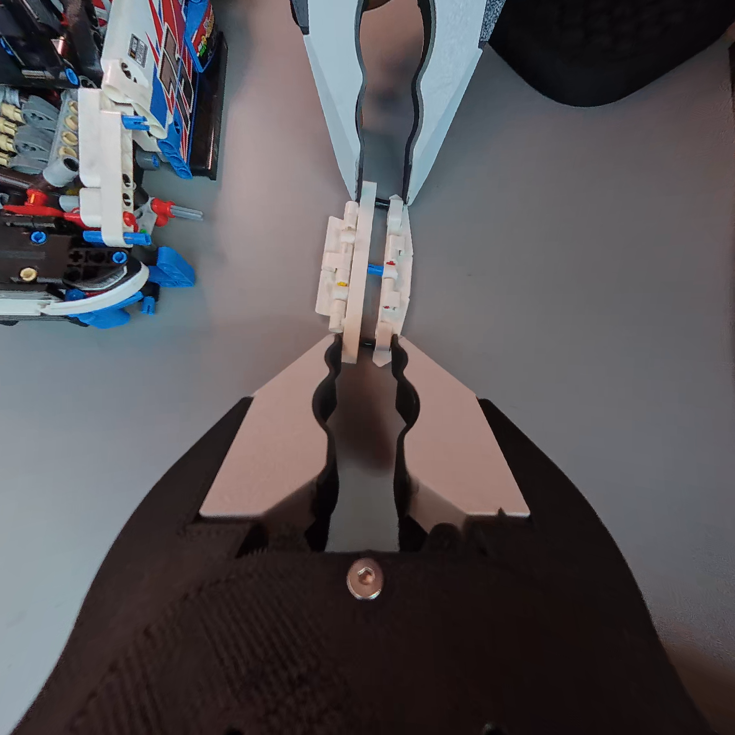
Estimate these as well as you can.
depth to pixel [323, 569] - 5.1 centimetres
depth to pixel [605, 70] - 18.4 centimetres
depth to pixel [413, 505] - 7.2 centimetres
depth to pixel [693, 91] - 20.5 centimetres
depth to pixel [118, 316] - 13.7 centimetres
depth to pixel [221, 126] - 18.0 centimetres
